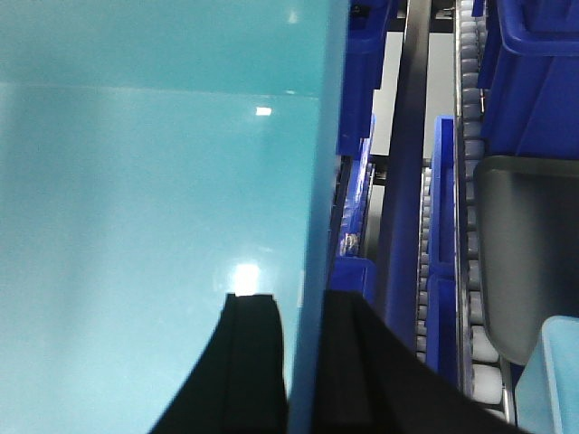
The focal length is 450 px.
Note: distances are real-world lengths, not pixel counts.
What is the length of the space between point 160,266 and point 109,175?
50 millimetres

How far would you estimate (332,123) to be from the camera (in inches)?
4.43

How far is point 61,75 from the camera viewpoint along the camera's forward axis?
0.757ft

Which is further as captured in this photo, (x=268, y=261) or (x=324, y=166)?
(x=268, y=261)

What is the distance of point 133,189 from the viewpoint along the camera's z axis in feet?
0.69

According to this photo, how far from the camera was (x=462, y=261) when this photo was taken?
49.9 cm

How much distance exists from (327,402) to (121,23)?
0.19m

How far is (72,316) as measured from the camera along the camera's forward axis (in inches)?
8.00

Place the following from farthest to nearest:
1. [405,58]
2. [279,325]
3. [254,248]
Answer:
1. [405,58]
2. [254,248]
3. [279,325]

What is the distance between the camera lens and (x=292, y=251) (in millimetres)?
215

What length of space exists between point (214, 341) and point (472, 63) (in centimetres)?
69.5

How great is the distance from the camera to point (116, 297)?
0.675 feet

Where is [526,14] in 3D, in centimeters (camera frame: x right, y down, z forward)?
(22.2, -17.6, 42.2)

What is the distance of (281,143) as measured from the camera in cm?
22.3

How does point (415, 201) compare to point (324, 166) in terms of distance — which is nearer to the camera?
point (324, 166)

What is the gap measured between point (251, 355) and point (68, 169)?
0.559 ft

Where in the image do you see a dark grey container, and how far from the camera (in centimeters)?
(525, 254), 45.6 centimeters

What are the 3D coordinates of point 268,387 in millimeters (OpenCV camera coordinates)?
(-4, 32, 78)
